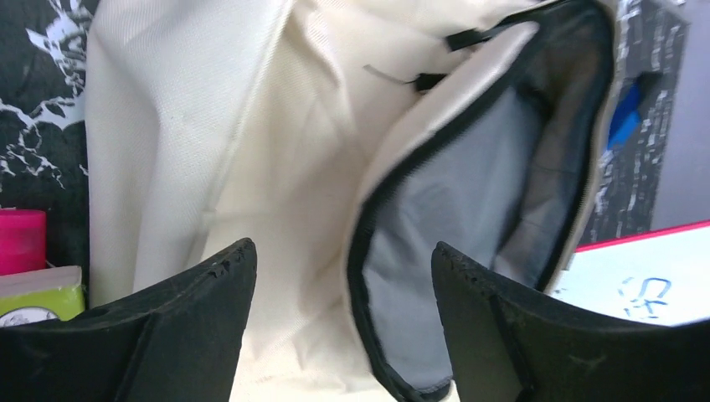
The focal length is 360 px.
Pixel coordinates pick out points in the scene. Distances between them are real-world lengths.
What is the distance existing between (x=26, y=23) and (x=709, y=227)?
1.834 feet

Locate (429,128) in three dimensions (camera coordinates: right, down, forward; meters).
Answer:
(0.034, -0.032, 0.153)

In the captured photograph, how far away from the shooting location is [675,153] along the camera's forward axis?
25.77 inches

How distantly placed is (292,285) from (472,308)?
0.13 meters

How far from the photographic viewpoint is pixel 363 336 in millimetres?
182

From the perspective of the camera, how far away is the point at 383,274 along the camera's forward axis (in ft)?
0.58

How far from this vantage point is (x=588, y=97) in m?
0.27

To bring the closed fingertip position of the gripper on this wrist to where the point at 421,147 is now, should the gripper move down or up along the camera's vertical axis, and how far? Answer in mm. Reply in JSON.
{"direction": "up", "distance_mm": 42}

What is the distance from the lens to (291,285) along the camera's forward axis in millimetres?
207

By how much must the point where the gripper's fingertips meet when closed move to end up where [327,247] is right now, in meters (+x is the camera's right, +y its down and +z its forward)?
(-0.010, 0.007, 0.061)

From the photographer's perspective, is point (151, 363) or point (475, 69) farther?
point (475, 69)

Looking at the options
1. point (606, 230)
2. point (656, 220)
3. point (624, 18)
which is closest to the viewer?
point (624, 18)

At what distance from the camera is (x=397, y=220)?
0.17 m

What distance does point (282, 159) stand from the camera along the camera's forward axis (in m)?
0.19

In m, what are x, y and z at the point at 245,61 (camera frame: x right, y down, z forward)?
(-0.038, -0.053, 0.133)

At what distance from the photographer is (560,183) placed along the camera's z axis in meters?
0.29

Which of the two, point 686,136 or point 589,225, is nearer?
point 589,225

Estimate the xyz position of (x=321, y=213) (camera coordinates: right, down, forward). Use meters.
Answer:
(-0.015, 0.005, 0.203)

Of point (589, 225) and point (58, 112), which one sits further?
point (589, 225)

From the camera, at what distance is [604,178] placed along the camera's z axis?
1.708 feet

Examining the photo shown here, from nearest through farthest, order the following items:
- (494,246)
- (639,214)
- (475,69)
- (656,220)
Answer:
(475,69) < (494,246) < (639,214) < (656,220)

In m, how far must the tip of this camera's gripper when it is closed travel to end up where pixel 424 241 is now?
0.06

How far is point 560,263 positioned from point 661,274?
0.658ft

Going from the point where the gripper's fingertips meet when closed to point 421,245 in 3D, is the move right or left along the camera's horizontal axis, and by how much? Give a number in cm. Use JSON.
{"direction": "right", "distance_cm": 4.0}

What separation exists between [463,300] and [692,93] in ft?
2.67

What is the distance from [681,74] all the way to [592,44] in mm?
547

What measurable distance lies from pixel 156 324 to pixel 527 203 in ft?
0.99
